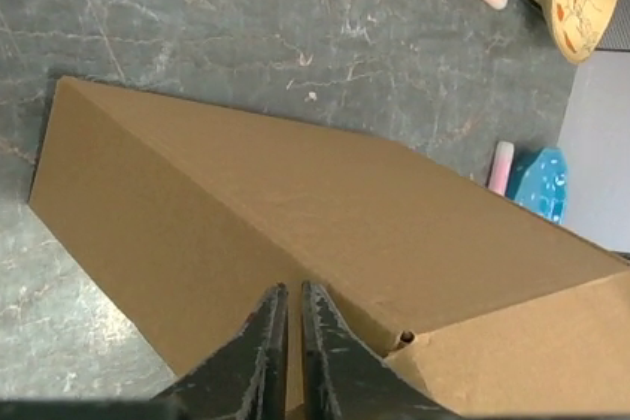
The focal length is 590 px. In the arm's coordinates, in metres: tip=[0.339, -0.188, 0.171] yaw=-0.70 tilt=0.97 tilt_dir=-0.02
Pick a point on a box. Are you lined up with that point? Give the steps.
Box: at (191, 205)
Where the gripper would land, going straight down: (231, 262)
Gap right in the picture: about 0.006 m, ignoring height (the point only appears left of the landing spot because of the viewpoint)
Gap up in the picture: about 0.009 m
Picture right, in the arm's axes = (cos(yaw), sin(yaw)) = (cos(-0.70), sin(-0.70)) = (0.765, -0.644)
Picture up, in the arm's axes = (-sin(yaw), cos(yaw)) = (0.644, 0.765)
Move = gap right * picture right + gap up * picture up = 0.006 * (0.765, -0.644) + 0.009 * (0.644, 0.765) = (0.010, 0.003) m
Target = tip + move = (0.339, -0.188) + (0.010, 0.003) = (0.349, -0.185) m
Distance to move = sqrt(0.010^2 + 0.003^2) = 0.010 m
Lined up (within 0.02 m)? 0.010 < 0.02, so yes
